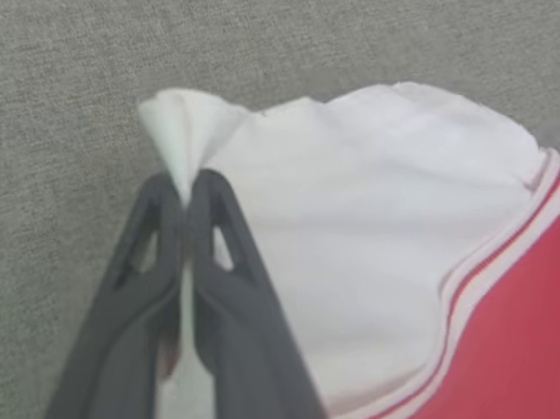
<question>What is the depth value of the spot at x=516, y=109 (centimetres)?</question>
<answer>From the viewpoint of this photo, the spot at x=516, y=109 is 24.8 cm away.</answer>
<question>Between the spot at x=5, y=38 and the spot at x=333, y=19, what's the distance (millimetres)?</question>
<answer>Between the spot at x=5, y=38 and the spot at x=333, y=19, the distance is 120 mm.</answer>
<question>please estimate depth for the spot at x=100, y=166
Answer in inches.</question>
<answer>The depth of the spot at x=100, y=166 is 7.4 in.</answer>
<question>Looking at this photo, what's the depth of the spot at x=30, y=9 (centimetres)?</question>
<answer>The spot at x=30, y=9 lies at roughly 19.7 cm from the camera.</answer>
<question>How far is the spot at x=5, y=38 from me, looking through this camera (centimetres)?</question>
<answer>From the viewpoint of this photo, the spot at x=5, y=38 is 19.1 cm away.</answer>
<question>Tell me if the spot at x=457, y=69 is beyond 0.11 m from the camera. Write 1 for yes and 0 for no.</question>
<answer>1</answer>
